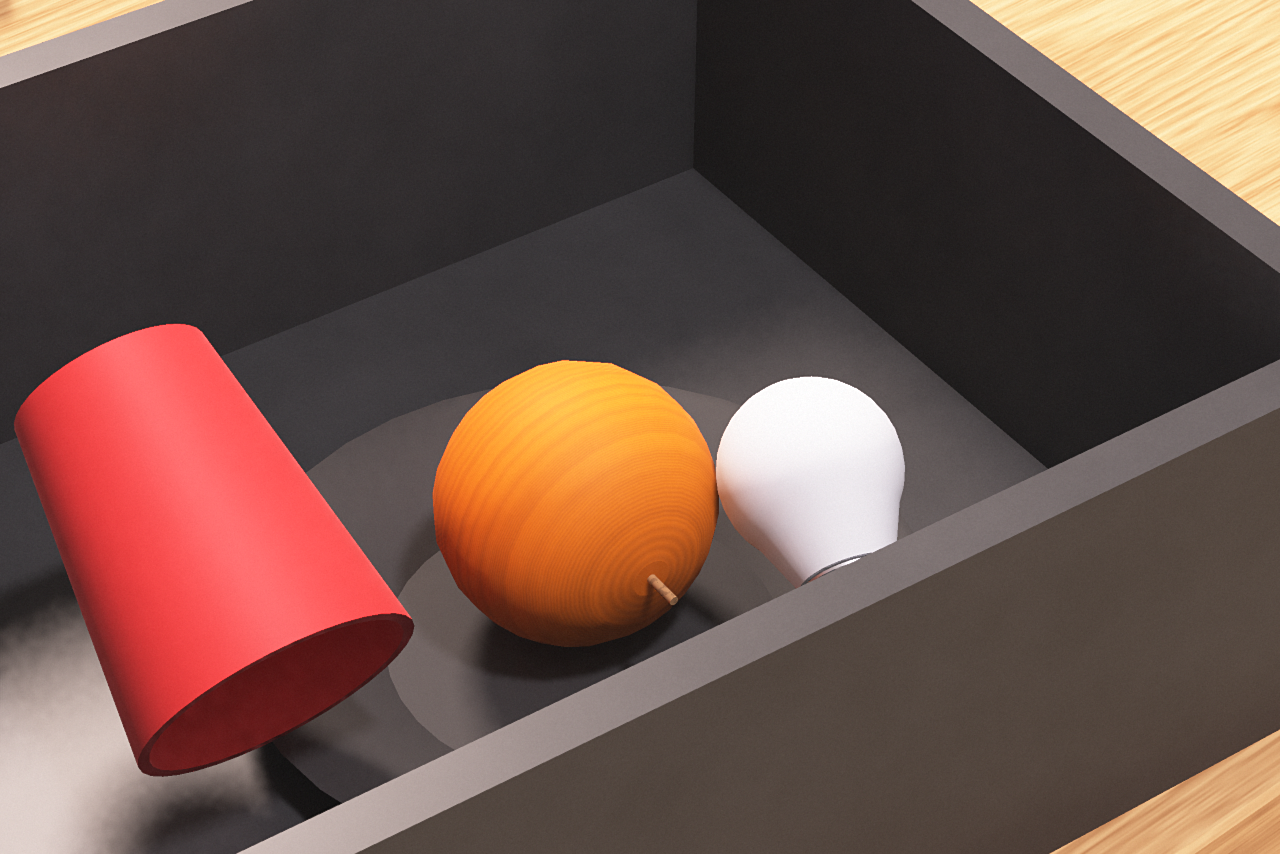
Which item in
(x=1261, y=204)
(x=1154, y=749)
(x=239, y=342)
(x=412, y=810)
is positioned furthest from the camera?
(x=1261, y=204)

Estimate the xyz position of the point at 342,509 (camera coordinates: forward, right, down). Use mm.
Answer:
(915, -81, 23)

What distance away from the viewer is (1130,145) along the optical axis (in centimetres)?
87.1

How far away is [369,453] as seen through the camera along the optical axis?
93.0 cm

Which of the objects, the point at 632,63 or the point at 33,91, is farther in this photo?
the point at 632,63

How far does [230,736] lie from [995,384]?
0.253m

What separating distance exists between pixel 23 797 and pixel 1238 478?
31.4 centimetres

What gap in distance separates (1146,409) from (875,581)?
18.2cm

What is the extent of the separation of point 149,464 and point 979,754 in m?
0.209

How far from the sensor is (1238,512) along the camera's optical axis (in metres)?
0.805

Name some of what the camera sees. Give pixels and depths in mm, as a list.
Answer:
- bulb (811, 476): 844 mm

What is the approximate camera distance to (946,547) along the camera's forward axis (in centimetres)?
75.1

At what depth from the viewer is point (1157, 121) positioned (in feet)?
3.569

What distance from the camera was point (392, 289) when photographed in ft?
3.318

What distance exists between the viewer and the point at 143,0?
113.6 cm

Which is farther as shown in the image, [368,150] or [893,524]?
[368,150]

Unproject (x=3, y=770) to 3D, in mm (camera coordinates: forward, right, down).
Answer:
(857, -163, 88)

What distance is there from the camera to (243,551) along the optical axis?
0.787 metres
